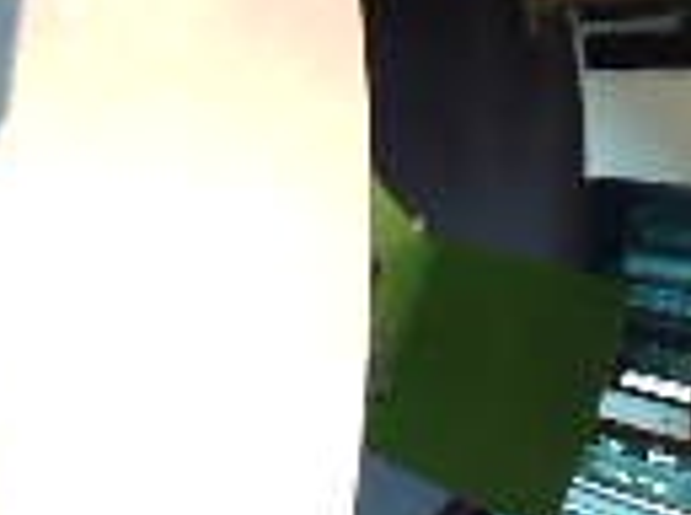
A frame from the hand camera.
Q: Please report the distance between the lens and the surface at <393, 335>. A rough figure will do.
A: 71 centimeters.
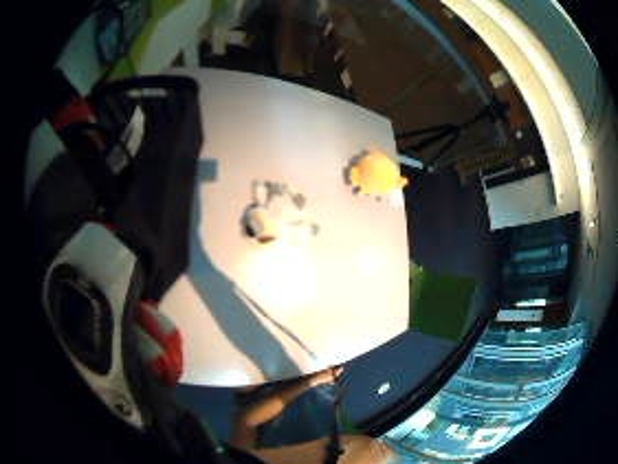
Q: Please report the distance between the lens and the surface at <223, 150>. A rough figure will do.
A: 32 centimeters.
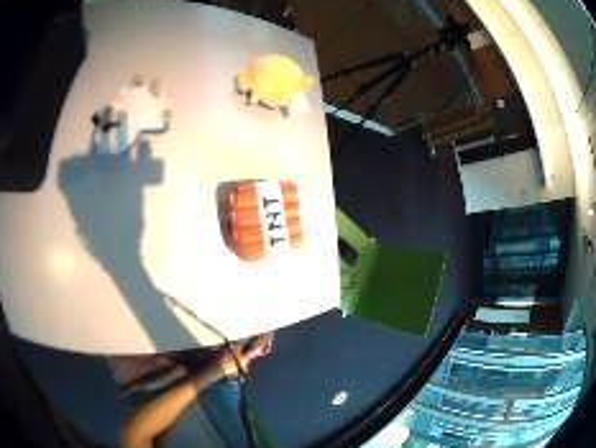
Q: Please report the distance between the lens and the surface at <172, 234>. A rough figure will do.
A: 28 centimeters.
